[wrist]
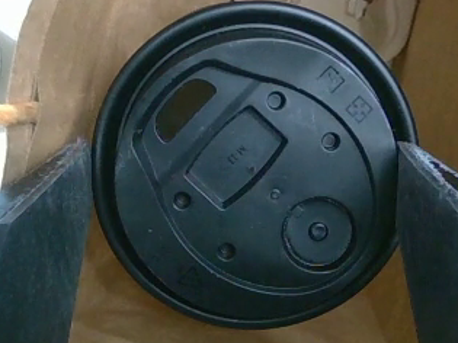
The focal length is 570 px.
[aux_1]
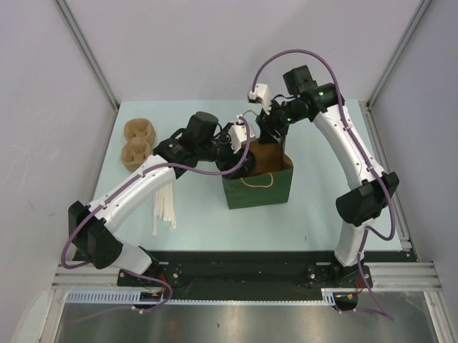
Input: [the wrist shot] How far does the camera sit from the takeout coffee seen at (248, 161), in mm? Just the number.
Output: 143
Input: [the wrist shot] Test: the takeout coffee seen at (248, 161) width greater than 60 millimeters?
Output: yes
